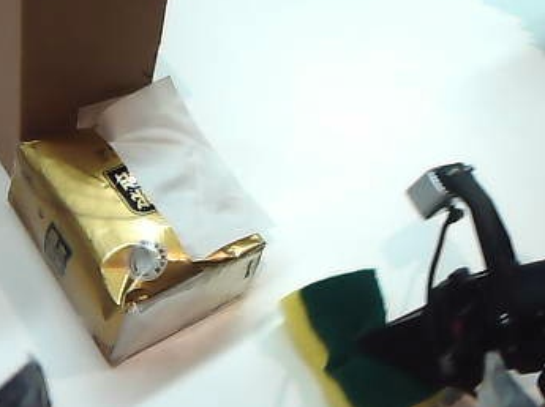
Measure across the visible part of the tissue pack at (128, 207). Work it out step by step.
Actual size ≈ 13.9 cm
Edges: (81, 131), (197, 319)
Size in pixels = √((197 − 81)² + (319 − 131)²) = 221 px
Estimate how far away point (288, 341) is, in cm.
46.3
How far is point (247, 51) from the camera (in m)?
0.680
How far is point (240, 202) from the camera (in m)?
0.476
